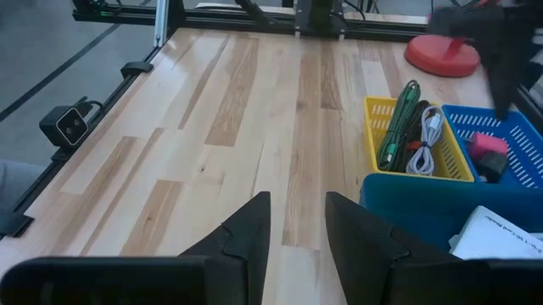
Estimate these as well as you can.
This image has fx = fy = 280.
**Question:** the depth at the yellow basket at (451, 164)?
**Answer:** roughly 346 mm

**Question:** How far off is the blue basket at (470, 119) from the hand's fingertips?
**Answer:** roughly 423 mm

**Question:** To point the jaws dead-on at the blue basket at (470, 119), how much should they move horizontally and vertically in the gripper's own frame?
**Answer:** 286 mm right / 39 mm down

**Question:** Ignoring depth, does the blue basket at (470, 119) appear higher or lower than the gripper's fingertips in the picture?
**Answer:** higher

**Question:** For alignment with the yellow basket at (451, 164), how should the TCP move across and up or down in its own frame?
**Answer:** 215 mm right / 78 mm down

